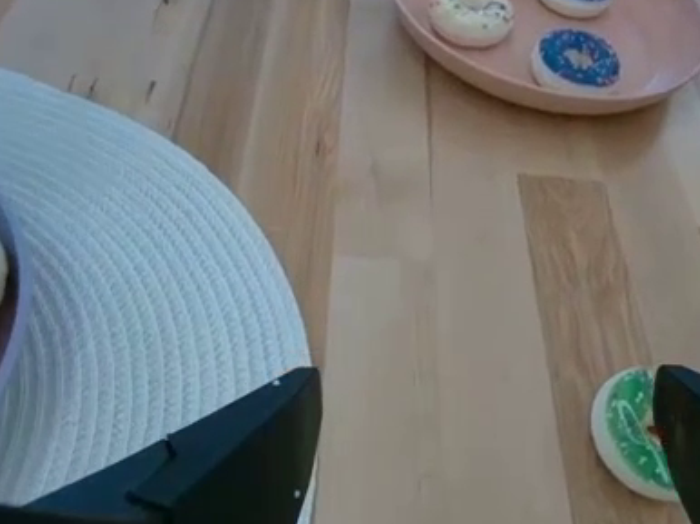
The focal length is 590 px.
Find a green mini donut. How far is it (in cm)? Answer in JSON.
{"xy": [631, 430], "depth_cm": 20.1}
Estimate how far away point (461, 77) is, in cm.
30.7
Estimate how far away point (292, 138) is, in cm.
27.8
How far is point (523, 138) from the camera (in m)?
0.304
